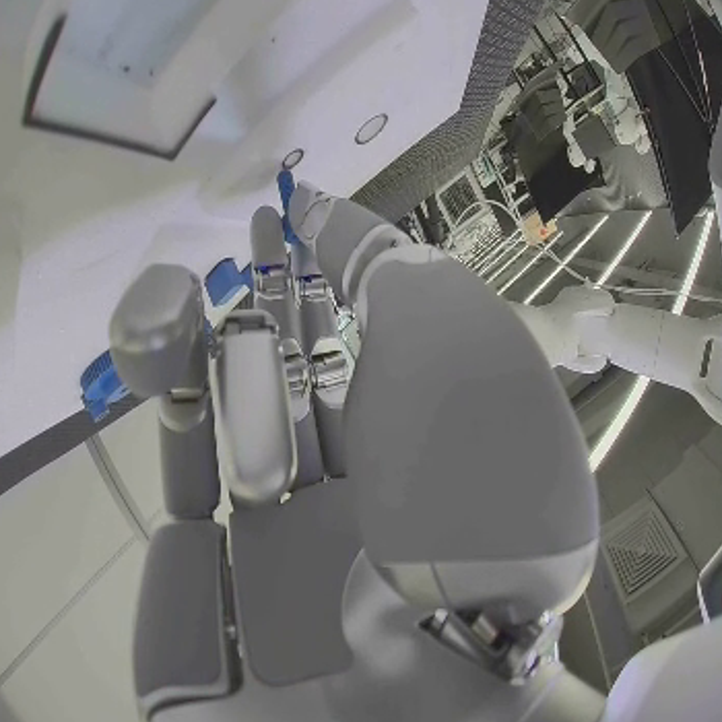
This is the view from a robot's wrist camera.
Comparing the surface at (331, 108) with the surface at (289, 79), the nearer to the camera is the surface at (289, 79).
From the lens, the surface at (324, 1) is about 2.0 inches away.
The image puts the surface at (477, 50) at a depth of 4.7 inches.
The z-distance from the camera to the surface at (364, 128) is 5.3 inches.
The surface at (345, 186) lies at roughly 7.8 inches from the camera.
